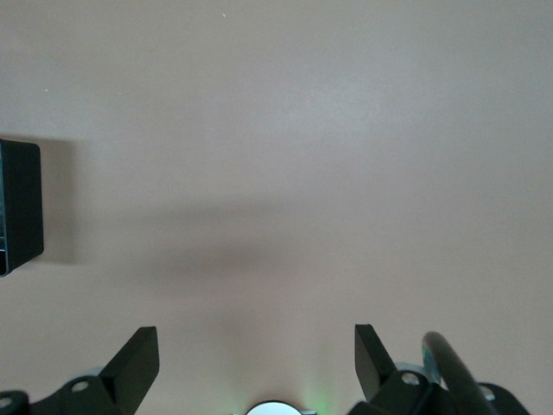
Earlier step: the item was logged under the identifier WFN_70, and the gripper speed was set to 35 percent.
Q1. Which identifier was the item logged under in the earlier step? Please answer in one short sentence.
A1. The item was logged under the identifier WFN_70.

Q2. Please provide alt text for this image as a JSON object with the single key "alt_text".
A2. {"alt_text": "Wrist-camera view of a plain pale surface, with black gripper parts at the bottom and a dark box-like object at the left edge."}

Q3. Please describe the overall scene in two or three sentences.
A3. The photo shows a plain, pale greyish-beige surface with soft shadows and a faint sheen. A dark, box-like object enters the view at the left edge. Black gripper parts are visible along the bottom, together with a bright white rounded shape near the centre of that edge.

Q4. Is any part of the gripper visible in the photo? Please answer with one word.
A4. Yes

Q5. what is distance of pixel column 3, row 267 to the camera
Use inches.
A5. 22.7 inches

